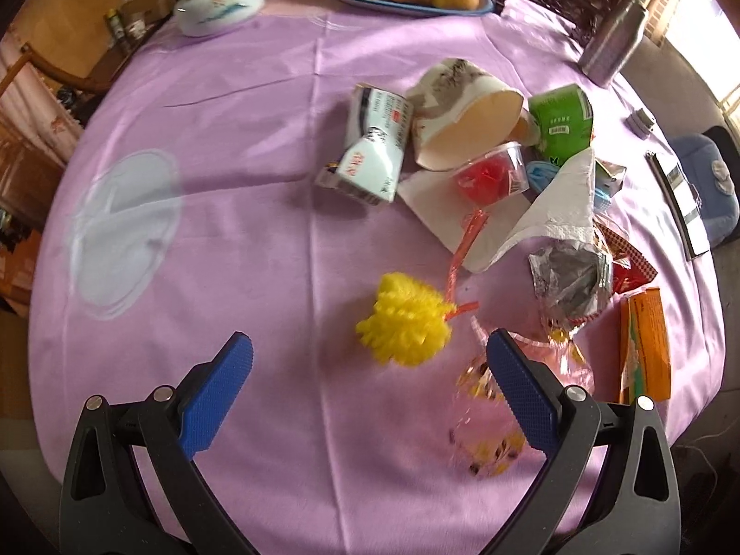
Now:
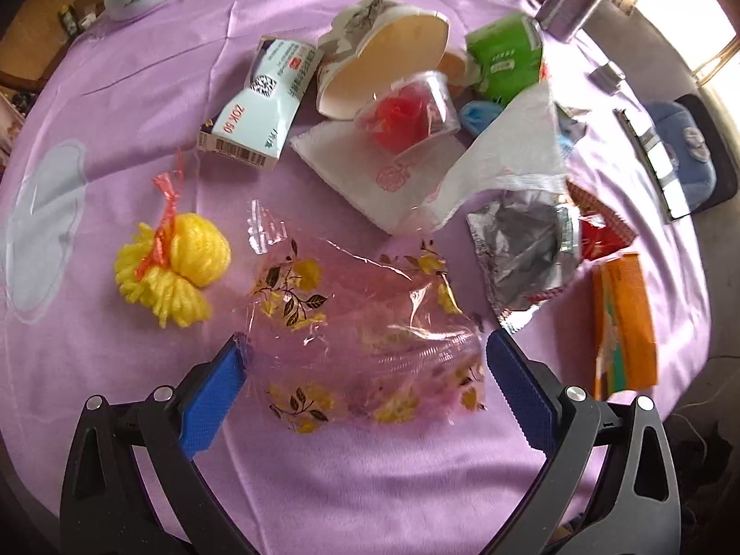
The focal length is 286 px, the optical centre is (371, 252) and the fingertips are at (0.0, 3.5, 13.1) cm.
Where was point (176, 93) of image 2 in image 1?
[276, 123]
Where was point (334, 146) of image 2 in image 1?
[429, 193]
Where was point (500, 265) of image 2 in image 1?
[551, 296]
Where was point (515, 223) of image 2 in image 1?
[564, 263]
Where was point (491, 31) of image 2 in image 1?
[551, 97]
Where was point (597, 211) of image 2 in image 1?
[626, 253]
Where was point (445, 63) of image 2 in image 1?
[516, 128]
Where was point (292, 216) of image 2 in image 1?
[393, 250]
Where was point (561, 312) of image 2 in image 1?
[595, 336]
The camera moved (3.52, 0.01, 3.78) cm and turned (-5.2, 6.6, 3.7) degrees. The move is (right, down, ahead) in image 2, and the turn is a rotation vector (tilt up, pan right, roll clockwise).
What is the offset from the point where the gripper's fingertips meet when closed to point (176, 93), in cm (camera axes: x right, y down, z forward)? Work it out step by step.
Same point in image 1: (276, 123)
Lens distortion: too large to triangulate
Estimated depth ≈ 15.0 cm
Right of the camera ≈ -14.4 cm
Down from the camera ≈ -11.7 cm
From the fingertips = (right, down, depth) - fingertips = (-14.4, -11.7, 15.0) - (0.0, 3.5, 13.1) = (-14.4, -15.2, 1.9) cm
Would the fingertips close on that exact spot? no
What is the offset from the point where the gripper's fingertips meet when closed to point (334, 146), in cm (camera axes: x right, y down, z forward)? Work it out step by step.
Same point in image 1: (429, 193)
Lens distortion: small
Without the rotation = (429, 193) rotated by (5.2, -6.6, -3.7) degrees = (392, 164)
Shift in x = 392 - 334 = 58 px
Pixels from centre = 392 - 371 = 21 px
Depth = (focal length × move right - pixels from centre × move ahead) / shift = (286 × 3.52 - 21 × 3.78) / 58 = (1006.72 - 79.38) / 58 = 927.34 / 58 = 16.0 cm
Right of the camera ≈ -2.2 cm
Down from the camera ≈ -6.3 cm
From the fingertips = (right, down, depth) - fingertips = (-2.2, -6.3, 16.0) - (0.0, 3.5, 13.1) = (-2.2, -9.8, 2.9) cm
Would the fingertips close on that exact spot? no
